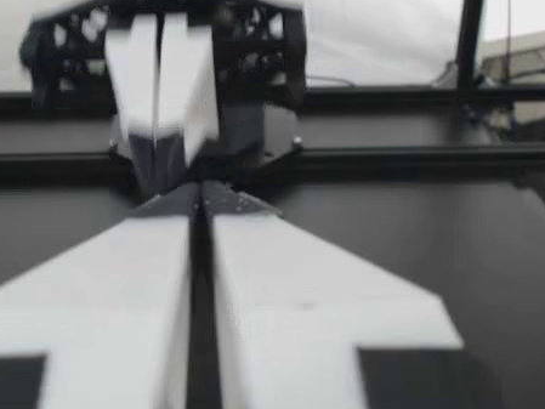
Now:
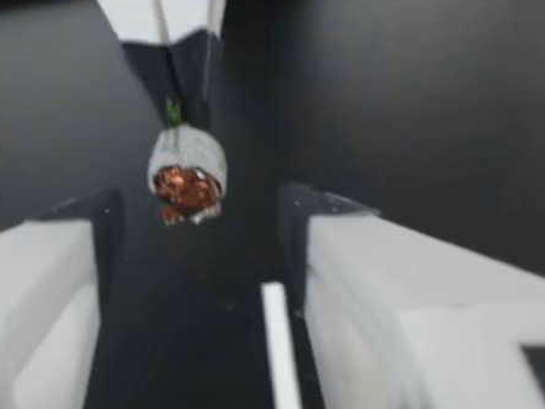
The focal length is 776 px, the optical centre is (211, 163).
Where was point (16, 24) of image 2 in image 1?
[22, 201]
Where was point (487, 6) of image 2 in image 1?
[392, 243]
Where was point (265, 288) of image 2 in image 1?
out of view
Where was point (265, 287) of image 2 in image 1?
out of view
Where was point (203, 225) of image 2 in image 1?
hidden
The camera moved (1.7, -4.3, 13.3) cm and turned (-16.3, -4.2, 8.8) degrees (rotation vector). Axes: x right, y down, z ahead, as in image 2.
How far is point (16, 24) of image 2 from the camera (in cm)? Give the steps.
Same point in image 1: (22, 201)
Lens distortion: small
With the camera's turn undone = (22, 201) rotated by (16.3, 4.2, -8.8) degrees = (69, 3)
Parallax in x = 69 - 16 = 53 px
Pixels from centre = 69 - 211 = -142 px
Depth = (focal length * move right - pixels from centre * move ahead) / parallax = (776 * 1.7 - (-142) * 13.3) / 53 = (1319.2 - (-1888.6)) / 53 = 3207.8 / 53 = 60.5 cm
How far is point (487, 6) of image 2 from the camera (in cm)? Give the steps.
Same point in image 1: (392, 243)
Lens distortion: small
With the camera's turn undone = (392, 243) rotated by (16.3, 4.2, -8.8) degrees = (450, -14)
Parallax in x = 450 - 487 = -37 px
Pixels from centre = 450 - 211 = 239 px
Depth = (focal length * move right - pixels from centre * move ahead) / parallax = (776 * 1.7 - 239 * 13.3) / (-37) = (1319.2 - 3178.7) / (-37) = -1859.5 / (-37) = 50.3 cm
